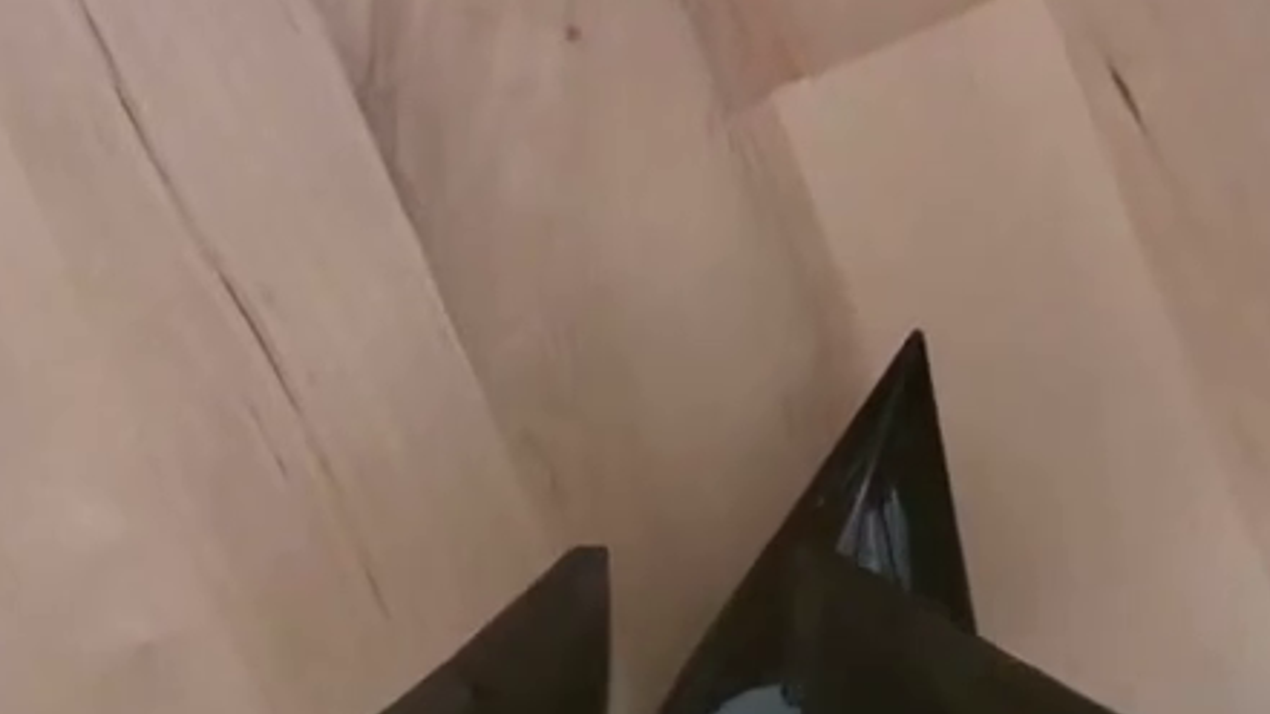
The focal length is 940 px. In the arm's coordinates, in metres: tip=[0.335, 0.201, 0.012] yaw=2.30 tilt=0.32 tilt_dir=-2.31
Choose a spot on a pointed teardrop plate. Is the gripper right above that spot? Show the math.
Pointed teardrop plate: at (819, 557)
Spot straight below the gripper: (699, 549)
Error right in the picture ≈ 0.011 m
Error up in the picture ≈ 0.005 m
Picture right, in the arm's axes = (cos(yaw), sin(yaw)) = (cos(2.30), sin(2.30)) = (-0.666, 0.746)
Picture up, in the arm's axes = (-sin(yaw), cos(yaw)) = (-0.746, -0.666)
Move = error right × picture right + error up × picture up = 0.011 × (-0.666, 0.746) + 0.005 × (-0.746, -0.666) = (-0.011, 0.005) m
Goal = tip + move = (0.335, 0.201) + (-0.011, 0.005) = (0.324, 0.206) m
Length of the move = √((-0.011)² + 0.005²) = 0.012 m
Lined up (within 0.02 m)? 0.012 < 0.02, so yes
